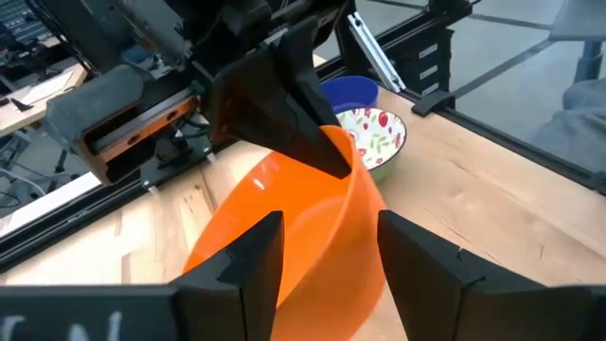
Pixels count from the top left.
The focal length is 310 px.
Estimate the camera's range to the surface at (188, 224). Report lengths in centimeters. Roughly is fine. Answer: 42 centimeters
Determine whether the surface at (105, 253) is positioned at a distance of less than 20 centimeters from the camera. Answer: nope
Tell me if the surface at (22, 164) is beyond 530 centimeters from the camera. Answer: nope
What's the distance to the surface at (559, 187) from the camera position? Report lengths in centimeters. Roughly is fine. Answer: 29 centimeters
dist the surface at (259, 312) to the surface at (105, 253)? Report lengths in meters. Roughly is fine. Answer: 0.45 meters
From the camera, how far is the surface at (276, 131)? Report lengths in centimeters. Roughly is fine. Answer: 16 centimeters
